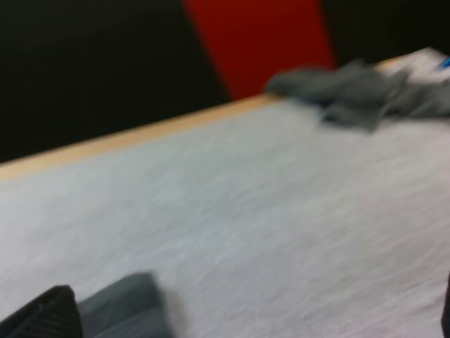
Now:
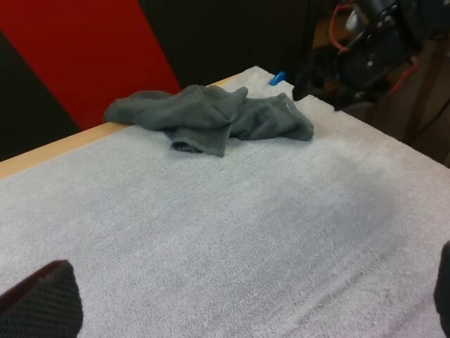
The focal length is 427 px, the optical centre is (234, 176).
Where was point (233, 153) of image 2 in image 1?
[386, 129]
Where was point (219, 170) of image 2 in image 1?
[368, 145]
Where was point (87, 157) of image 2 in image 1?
[244, 121]
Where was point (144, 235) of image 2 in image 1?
[285, 194]
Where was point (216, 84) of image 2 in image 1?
[380, 63]
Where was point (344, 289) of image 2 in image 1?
out of view
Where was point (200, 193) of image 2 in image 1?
[344, 165]
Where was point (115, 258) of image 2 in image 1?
[257, 210]
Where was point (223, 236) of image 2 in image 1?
[363, 208]
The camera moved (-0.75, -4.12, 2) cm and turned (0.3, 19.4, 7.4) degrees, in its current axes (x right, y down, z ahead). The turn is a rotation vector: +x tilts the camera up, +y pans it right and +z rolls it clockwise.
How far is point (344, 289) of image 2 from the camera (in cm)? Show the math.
Match in image 1: out of view, so can't triangulate
Depth ≈ 47.6 cm
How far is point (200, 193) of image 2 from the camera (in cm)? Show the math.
Match in image 1: (344, 165)
Lens distortion: small
With the camera's turn undone = (344, 165) rotated by (-0.3, -19.4, -7.4) degrees = (195, 163)
Shift in y = 163 - 193 = -30 px
Pixels from centre = 163 - 176 = -13 px
Depth = (focal length * move down - pixels from centre * move ahead) / shift = (427 * (-4.12) - (-13) * 2) / (-30) = (-1759.24 - (-26)) / (-30) = -1733.24 / (-30) = 57.8 cm
